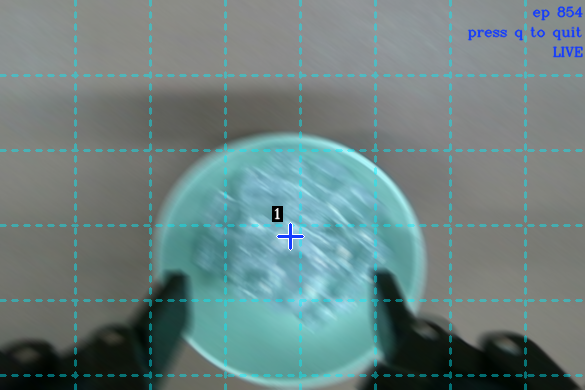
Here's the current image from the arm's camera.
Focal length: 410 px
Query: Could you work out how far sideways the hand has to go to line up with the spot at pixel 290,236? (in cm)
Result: Right by 0.2 cm
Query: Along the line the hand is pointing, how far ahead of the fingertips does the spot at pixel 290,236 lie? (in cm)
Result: Around 7.6 cm
